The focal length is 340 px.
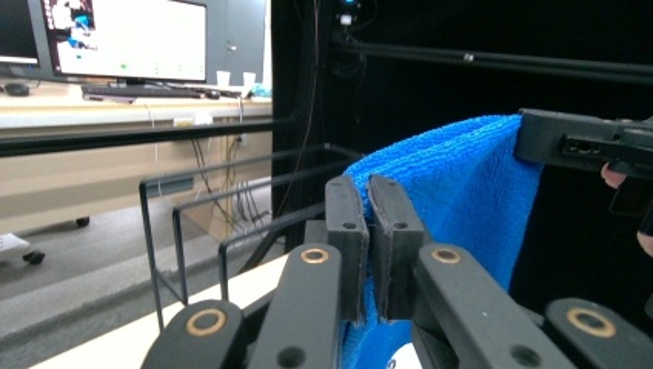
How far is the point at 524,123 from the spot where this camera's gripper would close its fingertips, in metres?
0.111

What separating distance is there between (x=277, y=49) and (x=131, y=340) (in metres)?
1.125

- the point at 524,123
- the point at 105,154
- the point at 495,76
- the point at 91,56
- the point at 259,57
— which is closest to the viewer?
the point at 524,123

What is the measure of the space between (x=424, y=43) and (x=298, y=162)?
66.5 cm

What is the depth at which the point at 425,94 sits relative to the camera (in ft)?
4.011

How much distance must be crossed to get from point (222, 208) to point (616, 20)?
158.5 centimetres

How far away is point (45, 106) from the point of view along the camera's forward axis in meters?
1.044

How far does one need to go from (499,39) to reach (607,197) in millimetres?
547

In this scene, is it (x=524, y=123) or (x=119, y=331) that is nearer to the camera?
(x=524, y=123)

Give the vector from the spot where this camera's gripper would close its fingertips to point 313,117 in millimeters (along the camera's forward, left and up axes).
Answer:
(1295, 67, 290)

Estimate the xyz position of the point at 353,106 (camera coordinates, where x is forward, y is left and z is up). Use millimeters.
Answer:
(1468, -116, 342)

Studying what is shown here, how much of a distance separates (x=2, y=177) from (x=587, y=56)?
1.734 m

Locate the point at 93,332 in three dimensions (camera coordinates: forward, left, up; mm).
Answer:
(1145, 808, -513)

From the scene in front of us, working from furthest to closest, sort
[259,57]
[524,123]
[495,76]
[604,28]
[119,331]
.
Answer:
[259,57], [495,76], [604,28], [119,331], [524,123]

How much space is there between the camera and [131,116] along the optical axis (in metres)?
1.202

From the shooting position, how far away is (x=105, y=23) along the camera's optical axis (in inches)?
53.54

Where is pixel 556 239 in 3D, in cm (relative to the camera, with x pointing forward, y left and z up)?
(101.1, -70.0, -16.6)

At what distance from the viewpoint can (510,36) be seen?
99.1cm

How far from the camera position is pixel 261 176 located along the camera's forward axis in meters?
1.776

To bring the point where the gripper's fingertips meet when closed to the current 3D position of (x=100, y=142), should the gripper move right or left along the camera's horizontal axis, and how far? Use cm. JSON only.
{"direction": "left", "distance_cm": 61.8}

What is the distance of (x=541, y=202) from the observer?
1019 mm

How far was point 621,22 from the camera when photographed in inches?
32.35

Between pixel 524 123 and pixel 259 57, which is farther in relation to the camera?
pixel 259 57

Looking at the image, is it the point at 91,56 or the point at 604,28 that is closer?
the point at 604,28

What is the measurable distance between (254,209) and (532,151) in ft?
6.396

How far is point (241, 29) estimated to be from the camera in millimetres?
4423

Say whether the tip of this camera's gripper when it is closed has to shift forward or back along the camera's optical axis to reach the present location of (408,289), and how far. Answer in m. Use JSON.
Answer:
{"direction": "back", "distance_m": 0.045}
